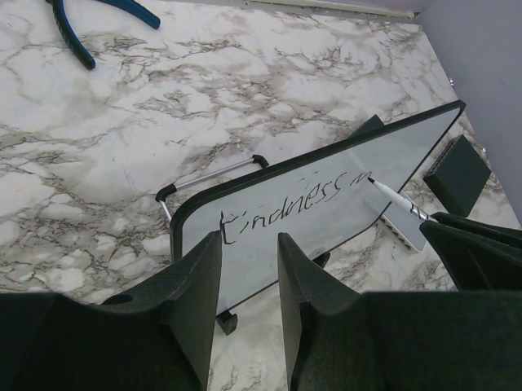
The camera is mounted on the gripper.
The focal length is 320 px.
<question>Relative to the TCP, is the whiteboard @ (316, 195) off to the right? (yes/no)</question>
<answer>yes</answer>
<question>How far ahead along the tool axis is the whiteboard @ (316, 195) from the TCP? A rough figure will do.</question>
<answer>79 millimetres</answer>
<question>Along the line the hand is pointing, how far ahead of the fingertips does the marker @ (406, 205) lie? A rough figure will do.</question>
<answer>92 millimetres</answer>
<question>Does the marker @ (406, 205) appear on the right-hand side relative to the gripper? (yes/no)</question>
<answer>yes</answer>
